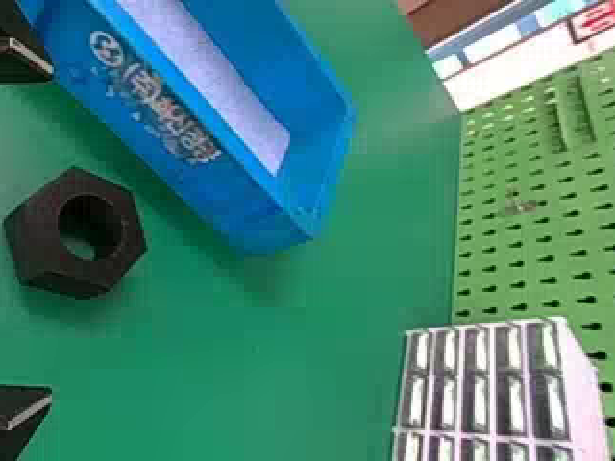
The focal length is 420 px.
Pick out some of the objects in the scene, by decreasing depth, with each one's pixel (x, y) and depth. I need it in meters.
- white drawer organizer: [514, 390]; 0.521 m
- white paper piece: [168, 24]; 0.469 m
- blue plastic bin: [270, 185]; 0.379 m
- black hex nut: [77, 202]; 0.326 m

